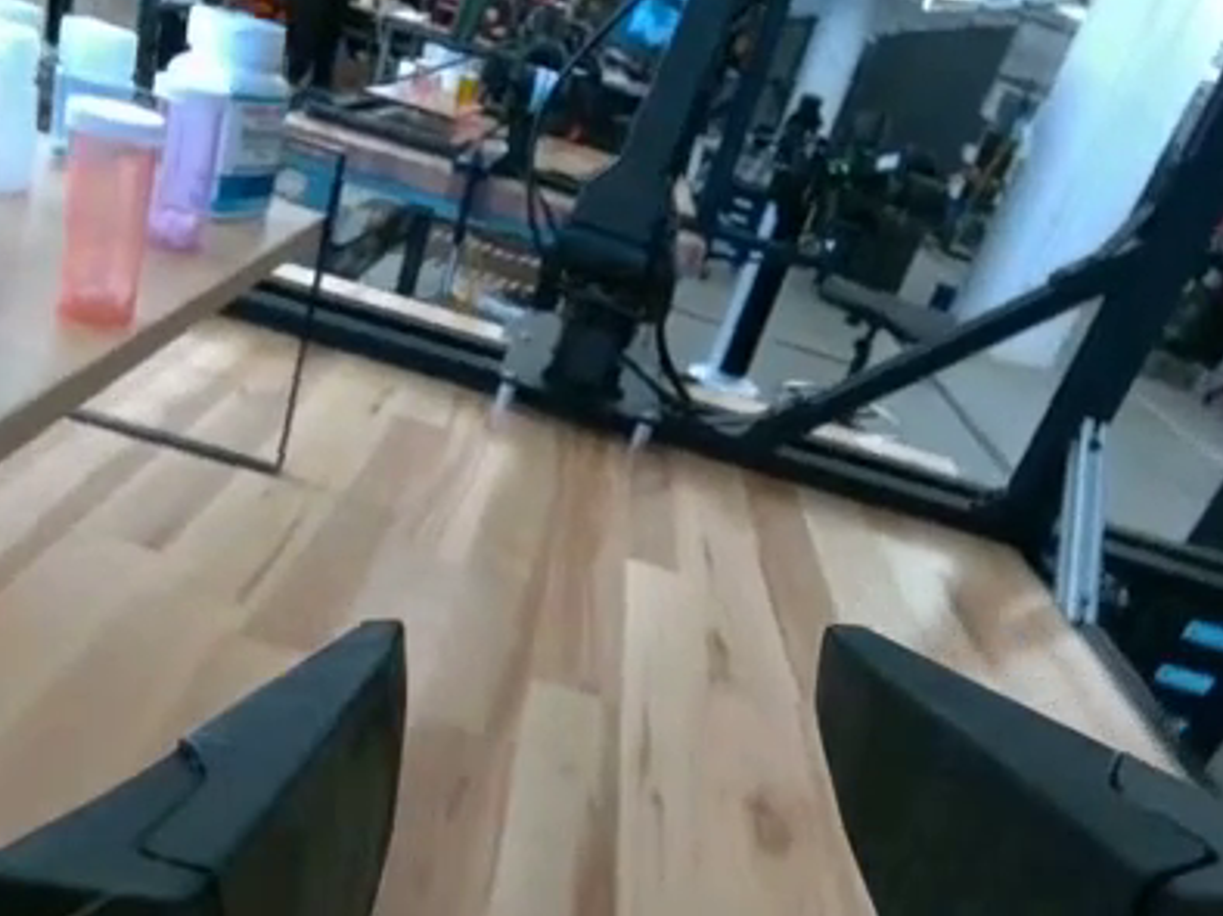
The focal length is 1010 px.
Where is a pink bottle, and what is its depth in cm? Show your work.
Pixel: (116, 128)
Edge pixels: (108, 325), (115, 101)
Apparent span = √((115 - 108)² + (325 - 101)²) = 224 px
Real span ≈ 6.3 cm
Distance from the camera = focal length × real span / apparent span = 1010 × 6.3 / 224 = 28.4 cm
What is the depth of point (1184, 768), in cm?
54.2
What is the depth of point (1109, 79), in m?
3.490
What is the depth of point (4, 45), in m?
0.368
